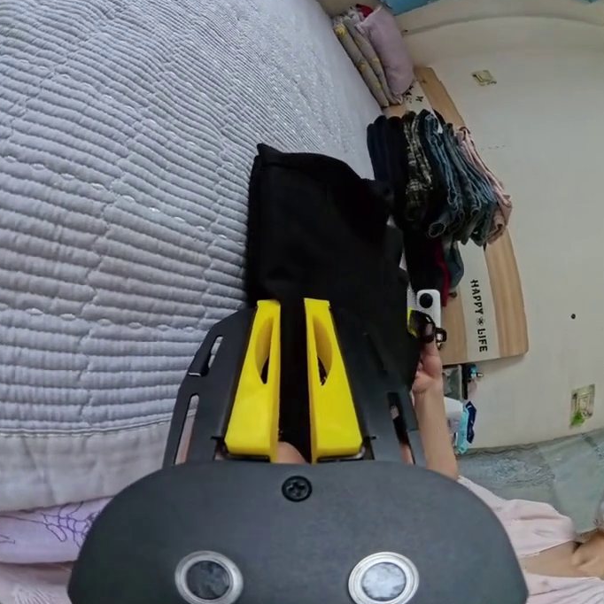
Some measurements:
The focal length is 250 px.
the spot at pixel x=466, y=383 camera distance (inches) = 46
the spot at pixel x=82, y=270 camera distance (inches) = 4
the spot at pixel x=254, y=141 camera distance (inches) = 9
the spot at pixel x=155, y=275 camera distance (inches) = 5
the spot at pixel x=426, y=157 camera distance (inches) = 29
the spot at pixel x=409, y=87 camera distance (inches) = 54
